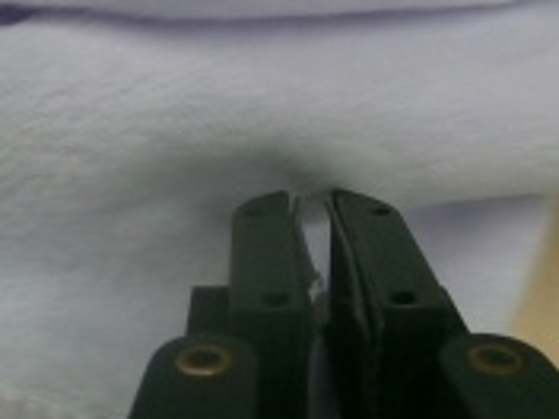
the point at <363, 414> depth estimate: 0.078 m
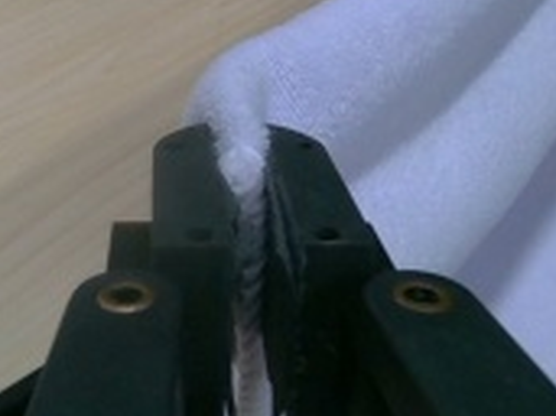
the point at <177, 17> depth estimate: 0.401 m
